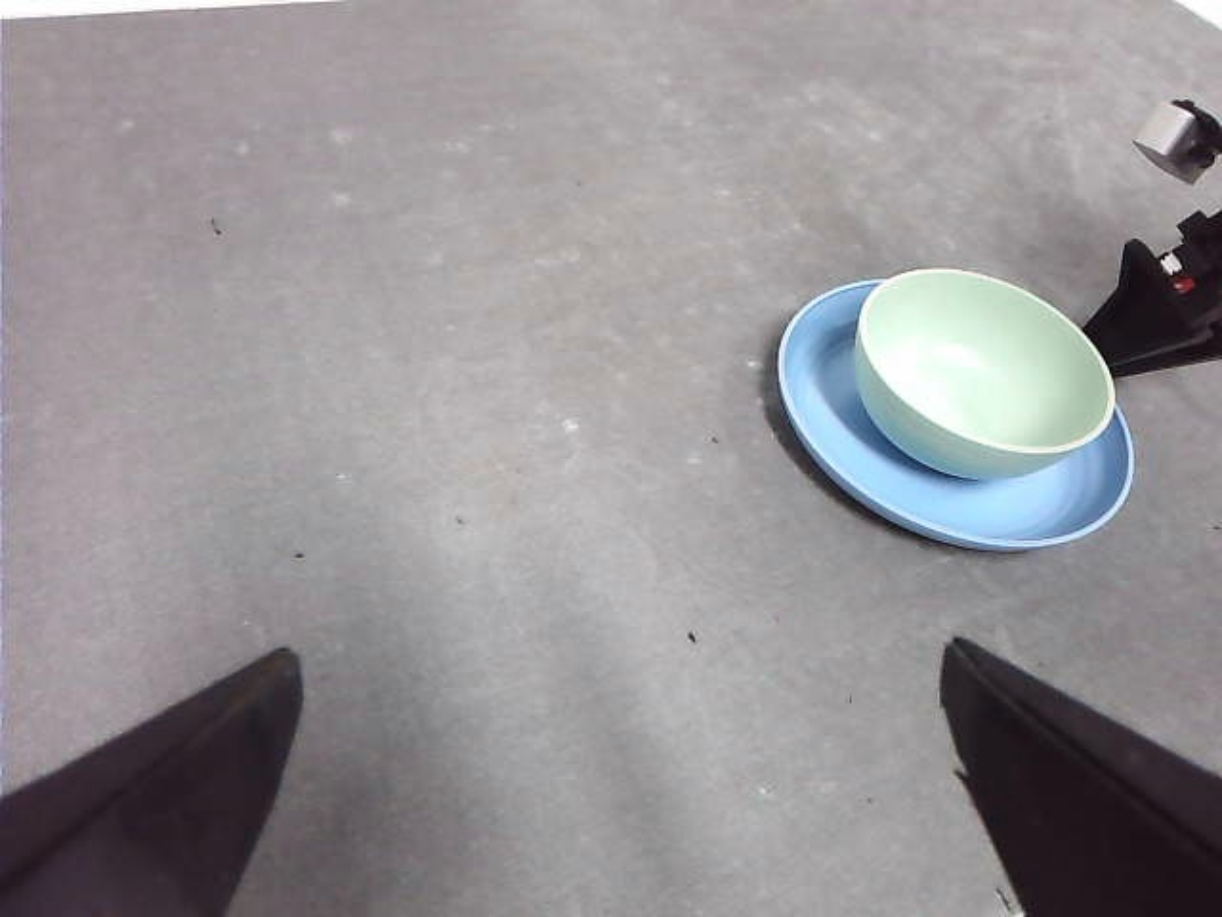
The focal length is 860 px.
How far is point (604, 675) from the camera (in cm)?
37.6
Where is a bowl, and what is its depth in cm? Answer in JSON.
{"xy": [984, 371], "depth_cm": 51.9}
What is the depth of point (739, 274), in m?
0.566
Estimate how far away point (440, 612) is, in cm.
38.4
